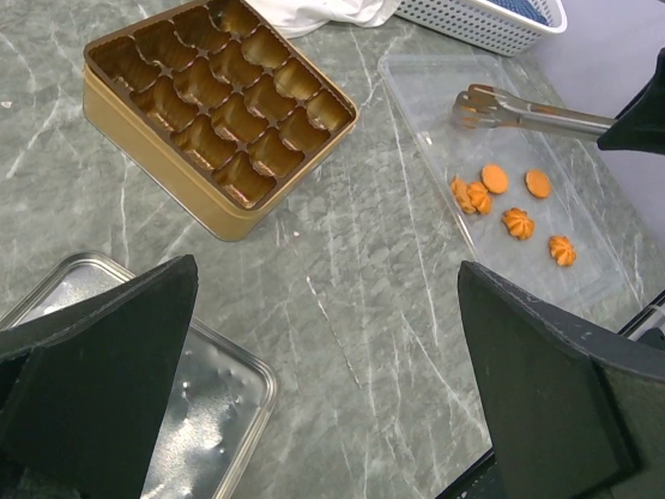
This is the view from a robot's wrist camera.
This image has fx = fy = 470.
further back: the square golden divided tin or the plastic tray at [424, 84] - the plastic tray
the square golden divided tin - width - 0.183m
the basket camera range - 0.640m
